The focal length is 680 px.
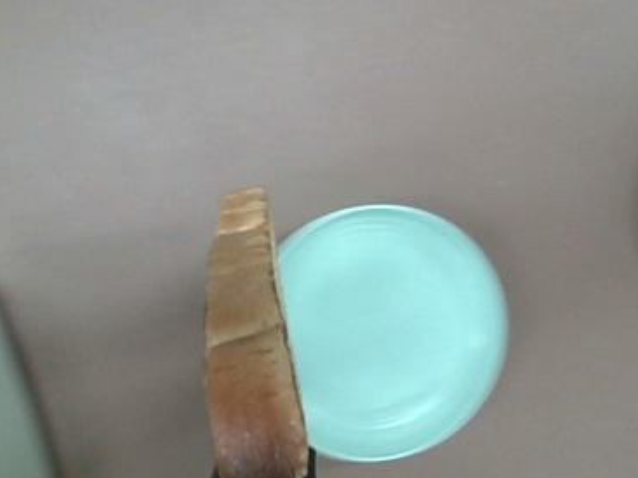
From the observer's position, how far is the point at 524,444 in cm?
56.2

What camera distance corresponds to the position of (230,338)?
0.140m

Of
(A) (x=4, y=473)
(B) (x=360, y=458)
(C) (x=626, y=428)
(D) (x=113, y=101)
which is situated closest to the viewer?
(A) (x=4, y=473)

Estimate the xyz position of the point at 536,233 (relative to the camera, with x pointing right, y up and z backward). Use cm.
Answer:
(17.5, 0.4, -54.5)

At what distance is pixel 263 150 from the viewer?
0.509 m

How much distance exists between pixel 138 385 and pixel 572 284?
356 millimetres

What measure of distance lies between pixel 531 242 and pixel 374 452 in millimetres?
208

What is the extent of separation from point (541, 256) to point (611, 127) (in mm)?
118

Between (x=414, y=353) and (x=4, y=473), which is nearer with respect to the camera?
(x=4, y=473)

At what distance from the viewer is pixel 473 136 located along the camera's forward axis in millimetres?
530

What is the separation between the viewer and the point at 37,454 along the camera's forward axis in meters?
0.410

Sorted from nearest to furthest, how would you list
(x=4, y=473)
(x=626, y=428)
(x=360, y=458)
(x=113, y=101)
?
(x=4, y=473) < (x=113, y=101) < (x=360, y=458) < (x=626, y=428)

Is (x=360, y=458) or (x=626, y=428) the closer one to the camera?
(x=360, y=458)

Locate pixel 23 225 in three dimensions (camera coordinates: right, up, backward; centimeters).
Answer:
(-21.8, 1.0, -49.1)

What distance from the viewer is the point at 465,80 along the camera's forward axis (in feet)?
1.719

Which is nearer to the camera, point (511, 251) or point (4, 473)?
point (4, 473)

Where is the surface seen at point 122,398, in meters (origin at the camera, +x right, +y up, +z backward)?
(-0.150, -0.122, -0.513)

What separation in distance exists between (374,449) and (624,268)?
0.831ft

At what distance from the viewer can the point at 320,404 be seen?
0.526 m

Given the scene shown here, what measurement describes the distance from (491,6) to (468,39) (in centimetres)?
3.1

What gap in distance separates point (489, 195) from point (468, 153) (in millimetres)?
37

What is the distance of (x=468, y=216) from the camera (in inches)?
21.10

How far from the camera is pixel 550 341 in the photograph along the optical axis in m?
0.556
